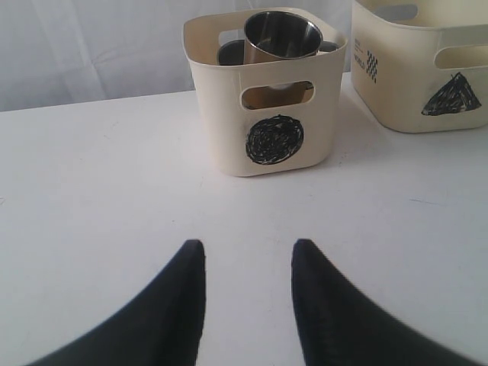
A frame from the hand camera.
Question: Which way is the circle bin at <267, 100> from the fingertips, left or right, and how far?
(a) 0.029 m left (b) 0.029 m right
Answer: b

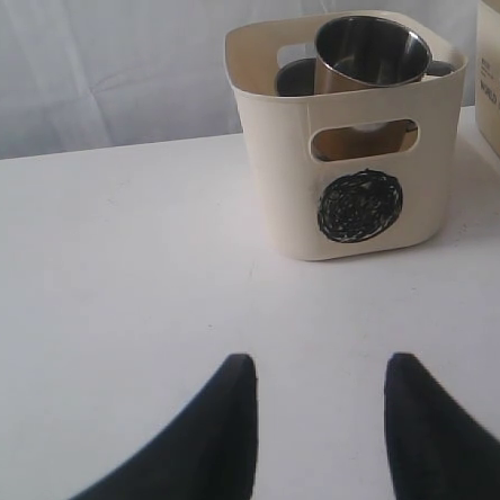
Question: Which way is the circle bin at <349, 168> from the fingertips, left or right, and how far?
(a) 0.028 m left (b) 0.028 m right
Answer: b

